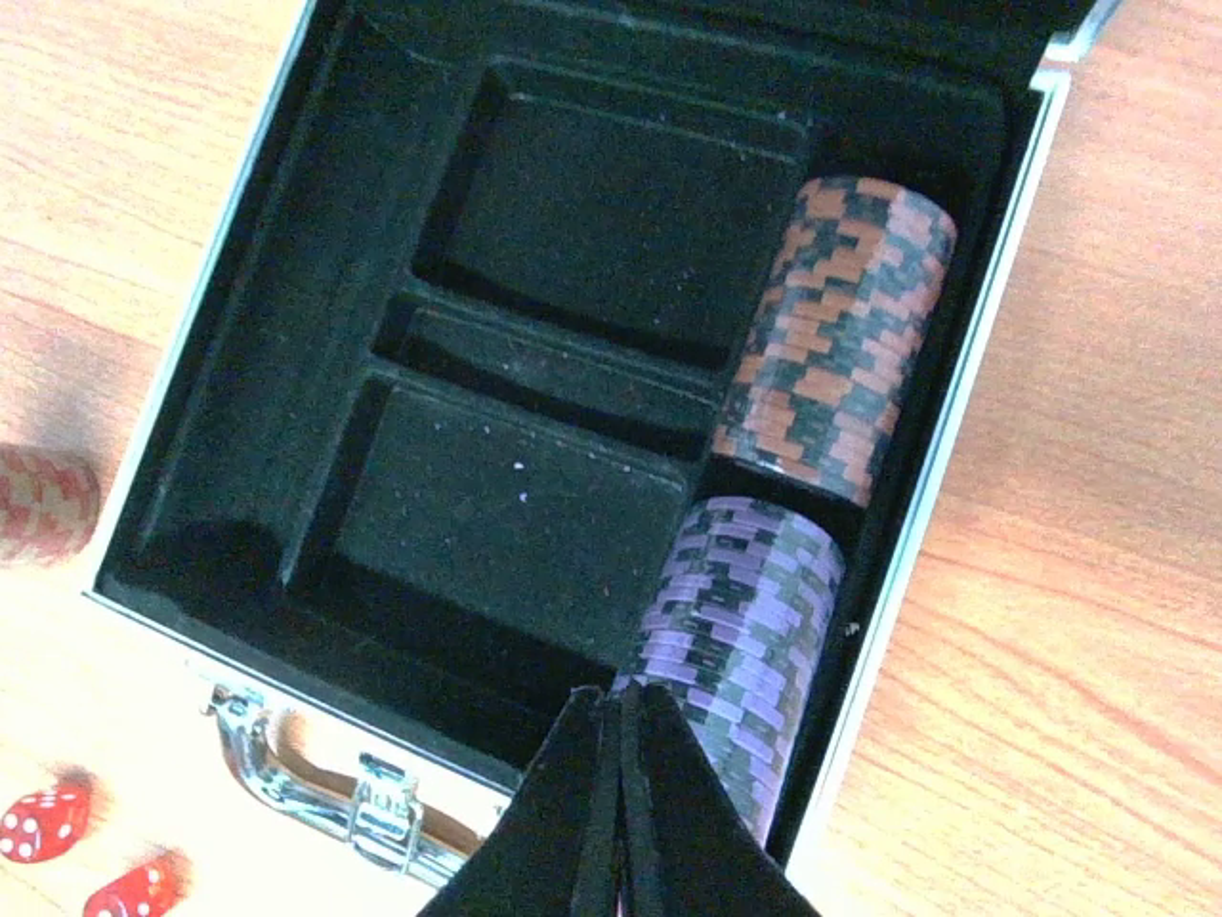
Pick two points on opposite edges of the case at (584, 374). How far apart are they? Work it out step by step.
Physical size ≈ 20.2 cm
Edge pixels: (214, 242), (933, 499)
Size in the image = √((933 − 214)² + (499 − 242)²) = 764 px
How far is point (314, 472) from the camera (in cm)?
21.3
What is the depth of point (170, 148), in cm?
25.7
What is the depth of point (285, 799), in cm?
21.3
